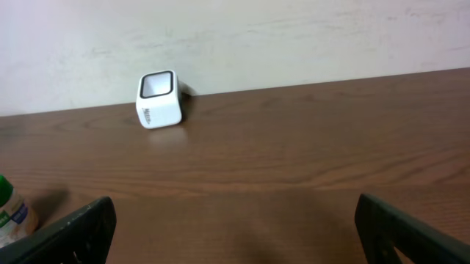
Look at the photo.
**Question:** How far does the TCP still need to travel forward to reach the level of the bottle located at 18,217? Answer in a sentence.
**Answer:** For the fingertips to be even with the bottle located at 18,217, the arm must advance 16 centimeters.

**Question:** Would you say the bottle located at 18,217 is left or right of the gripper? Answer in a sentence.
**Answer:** Relative to the gripper, the bottle located at 18,217 is on the left.

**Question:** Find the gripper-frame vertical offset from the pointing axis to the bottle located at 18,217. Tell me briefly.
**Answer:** Move 16 centimeters down.

